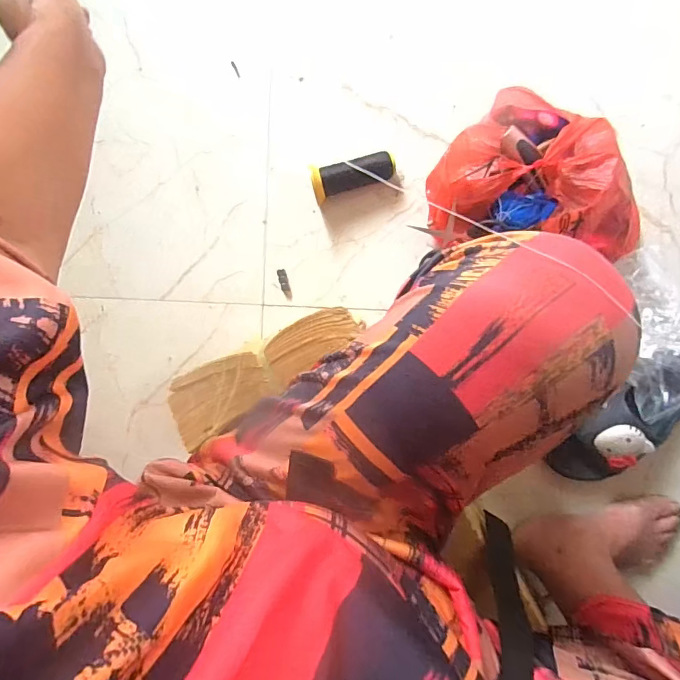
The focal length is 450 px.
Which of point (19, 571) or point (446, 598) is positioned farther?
point (446, 598)

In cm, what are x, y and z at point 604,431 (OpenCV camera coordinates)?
(34.1, 11.6, 60.7)

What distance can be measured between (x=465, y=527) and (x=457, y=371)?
34.1 centimetres

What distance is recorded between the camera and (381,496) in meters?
0.325

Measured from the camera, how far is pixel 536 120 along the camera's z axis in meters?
0.615

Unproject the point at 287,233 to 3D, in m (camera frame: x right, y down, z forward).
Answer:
(-0.085, -0.172, 0.709)

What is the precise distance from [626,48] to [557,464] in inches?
23.55

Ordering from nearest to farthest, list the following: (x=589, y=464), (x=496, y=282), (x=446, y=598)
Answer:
(x=496, y=282)
(x=446, y=598)
(x=589, y=464)

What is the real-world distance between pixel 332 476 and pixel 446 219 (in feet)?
1.404

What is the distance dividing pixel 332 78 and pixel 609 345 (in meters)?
0.626

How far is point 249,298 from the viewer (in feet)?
2.377

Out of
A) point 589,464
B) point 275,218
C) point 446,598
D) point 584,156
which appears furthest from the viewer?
point 275,218

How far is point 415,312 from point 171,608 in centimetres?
20.1

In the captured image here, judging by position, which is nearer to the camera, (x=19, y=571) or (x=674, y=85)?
(x=19, y=571)

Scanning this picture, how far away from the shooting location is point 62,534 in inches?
6.09

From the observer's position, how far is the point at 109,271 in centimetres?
73.7

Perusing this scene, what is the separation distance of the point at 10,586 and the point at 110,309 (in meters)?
0.683

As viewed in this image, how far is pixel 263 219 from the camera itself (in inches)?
27.96

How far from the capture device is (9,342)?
16.1 cm

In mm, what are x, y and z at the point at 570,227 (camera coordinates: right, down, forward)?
(277, -138, 552)

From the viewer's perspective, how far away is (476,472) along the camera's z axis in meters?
0.289

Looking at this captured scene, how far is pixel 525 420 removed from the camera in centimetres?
25.4

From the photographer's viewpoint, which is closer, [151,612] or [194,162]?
[151,612]
